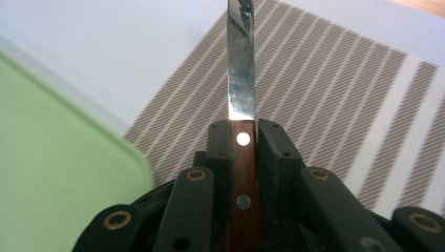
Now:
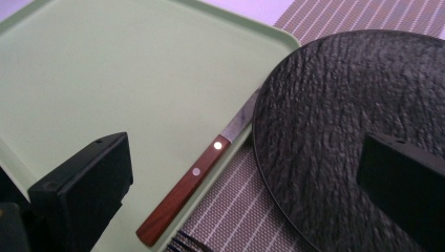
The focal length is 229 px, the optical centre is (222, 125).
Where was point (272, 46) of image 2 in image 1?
[125, 162]
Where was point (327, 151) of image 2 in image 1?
out of view
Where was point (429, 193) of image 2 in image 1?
on the gripper
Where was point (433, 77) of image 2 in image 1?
out of view
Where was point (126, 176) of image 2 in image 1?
on the gripper
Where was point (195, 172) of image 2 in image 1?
out of view
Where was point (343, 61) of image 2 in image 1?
hidden
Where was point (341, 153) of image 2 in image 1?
out of view
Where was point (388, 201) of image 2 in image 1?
on the gripper
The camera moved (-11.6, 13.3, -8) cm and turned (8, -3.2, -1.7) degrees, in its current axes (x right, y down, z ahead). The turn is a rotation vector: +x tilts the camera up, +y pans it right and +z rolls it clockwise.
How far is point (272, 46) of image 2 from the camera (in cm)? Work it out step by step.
Same point in image 1: (125, 162)
Lens distortion: small
With the camera's turn undone = (125, 162) rotated by (-8, 3.2, 1.7) degrees = (135, 192)
Disparity in y = 192 − 46 = 146 px
Pixels from centre = 192 − 125 = 67 px
Depth = (focal length × move down − pixels from centre × move ahead) ÷ disparity = (229 × 13.3 − 67 × (-8)) ÷ 146 = (3045.7 − (-536)) ÷ 146 = 3581.7 ÷ 146 = 24.5 cm
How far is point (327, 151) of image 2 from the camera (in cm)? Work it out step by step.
Same point in image 1: out of view, so can't triangulate
Estimated depth ≈ 17.5 cm
